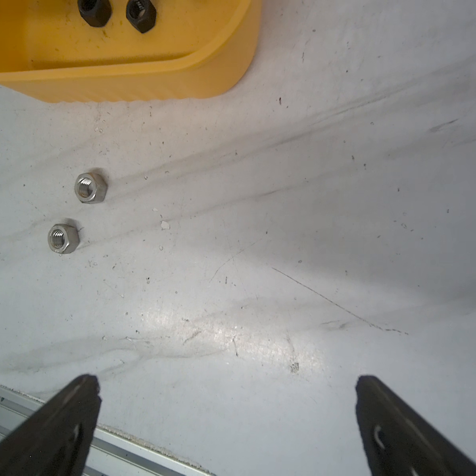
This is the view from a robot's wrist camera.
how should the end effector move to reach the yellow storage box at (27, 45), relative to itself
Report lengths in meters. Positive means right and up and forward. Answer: -0.19, 0.13, 0.24
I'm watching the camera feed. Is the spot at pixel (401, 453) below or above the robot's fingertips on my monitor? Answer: Below
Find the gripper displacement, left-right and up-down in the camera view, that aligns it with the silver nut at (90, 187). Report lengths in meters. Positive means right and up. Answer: -0.13, 0.02
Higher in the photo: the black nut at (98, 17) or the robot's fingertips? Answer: The black nut at (98, 17)
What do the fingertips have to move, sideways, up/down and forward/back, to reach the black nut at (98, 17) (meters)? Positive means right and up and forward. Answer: -0.11, 0.14, 0.22
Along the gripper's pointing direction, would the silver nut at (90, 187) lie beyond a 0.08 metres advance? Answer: Yes
